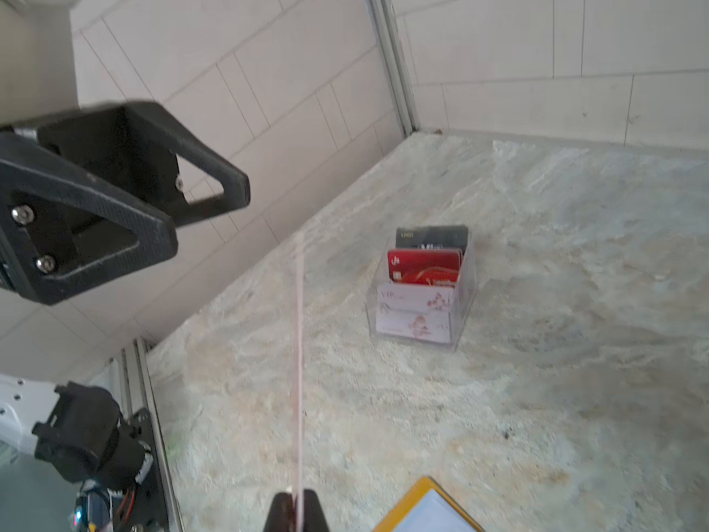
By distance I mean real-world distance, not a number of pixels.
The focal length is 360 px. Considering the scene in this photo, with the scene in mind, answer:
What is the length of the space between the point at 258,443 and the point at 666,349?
0.407 meters

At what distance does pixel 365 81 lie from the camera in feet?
2.650

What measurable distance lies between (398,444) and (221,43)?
2.143 feet

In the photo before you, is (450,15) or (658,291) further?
(450,15)

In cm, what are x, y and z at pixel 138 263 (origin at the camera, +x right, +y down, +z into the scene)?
(-9.0, -0.1, 13.8)

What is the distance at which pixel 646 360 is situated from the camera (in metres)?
0.357

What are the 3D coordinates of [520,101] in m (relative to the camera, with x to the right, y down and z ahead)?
(0.257, -0.242, 0.675)

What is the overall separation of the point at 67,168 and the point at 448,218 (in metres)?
0.527

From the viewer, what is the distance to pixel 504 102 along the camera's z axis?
698 mm

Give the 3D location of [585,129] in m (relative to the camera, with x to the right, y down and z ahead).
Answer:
(0.326, -0.180, 0.625)

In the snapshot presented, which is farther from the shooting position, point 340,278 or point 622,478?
point 340,278

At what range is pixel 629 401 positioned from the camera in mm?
337

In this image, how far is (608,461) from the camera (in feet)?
1.012

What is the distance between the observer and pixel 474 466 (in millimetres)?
330

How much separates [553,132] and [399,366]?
1.510ft

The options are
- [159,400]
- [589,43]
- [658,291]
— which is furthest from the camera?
[589,43]

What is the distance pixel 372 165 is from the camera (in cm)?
88.5

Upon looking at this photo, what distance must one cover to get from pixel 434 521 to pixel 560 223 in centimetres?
36.7

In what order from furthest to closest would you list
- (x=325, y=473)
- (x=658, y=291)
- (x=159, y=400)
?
1. (x=159, y=400)
2. (x=658, y=291)
3. (x=325, y=473)

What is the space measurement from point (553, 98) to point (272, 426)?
23.85 inches

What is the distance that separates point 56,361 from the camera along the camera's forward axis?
608 millimetres

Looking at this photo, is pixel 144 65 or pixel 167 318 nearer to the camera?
pixel 144 65

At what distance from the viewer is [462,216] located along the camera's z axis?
585mm
